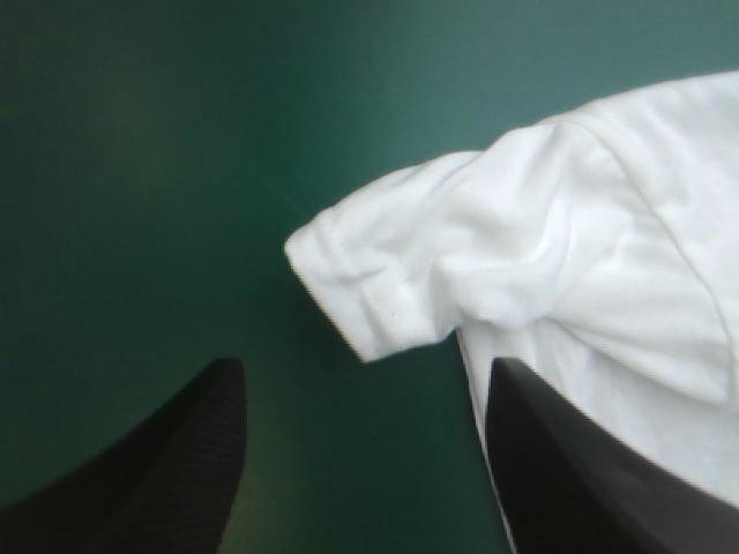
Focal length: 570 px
Is point (x=716, y=257) farther from the camera than point (x=500, y=477)?
Yes.

Next, the distance between point (x=714, y=306) and point (x=564, y=82). Roughly is fine.
9 centimetres.

At what distance from the camera does point (x=564, y=82) appear? Roughly is fine.
21 centimetres.

Looking at this photo, what's the depth of point (x=540, y=24)? Roughly is fine.
21 centimetres.

From this vantage point, how far off is point (x=714, y=306)? Roughly is fine.
19 centimetres.

Find the distance between point (x=716, y=257) and point (x=524, y=192). Roughly is fine.
7 centimetres.

